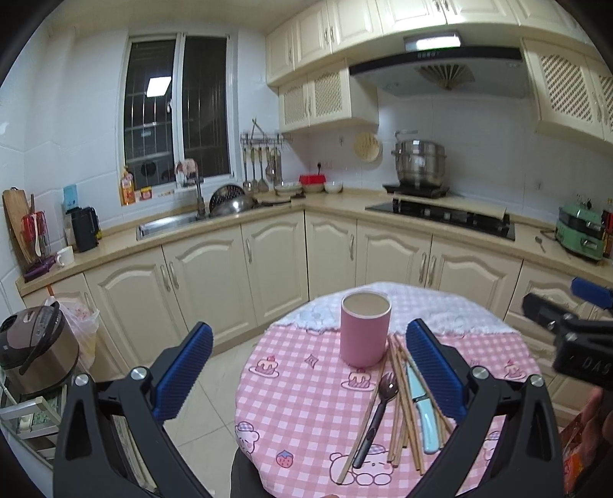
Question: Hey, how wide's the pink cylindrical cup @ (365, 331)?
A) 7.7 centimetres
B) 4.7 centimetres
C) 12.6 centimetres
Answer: A)

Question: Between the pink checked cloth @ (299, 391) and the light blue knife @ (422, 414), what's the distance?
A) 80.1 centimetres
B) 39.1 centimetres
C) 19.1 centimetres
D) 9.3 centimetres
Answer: C)

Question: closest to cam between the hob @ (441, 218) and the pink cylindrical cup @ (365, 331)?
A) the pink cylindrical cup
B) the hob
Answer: A)

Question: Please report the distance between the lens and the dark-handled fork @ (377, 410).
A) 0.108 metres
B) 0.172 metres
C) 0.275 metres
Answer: C)

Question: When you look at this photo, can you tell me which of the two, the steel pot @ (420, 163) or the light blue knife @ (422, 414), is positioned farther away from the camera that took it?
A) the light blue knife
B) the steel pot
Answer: B)

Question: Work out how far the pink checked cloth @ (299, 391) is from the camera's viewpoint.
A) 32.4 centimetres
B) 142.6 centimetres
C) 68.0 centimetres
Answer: A)

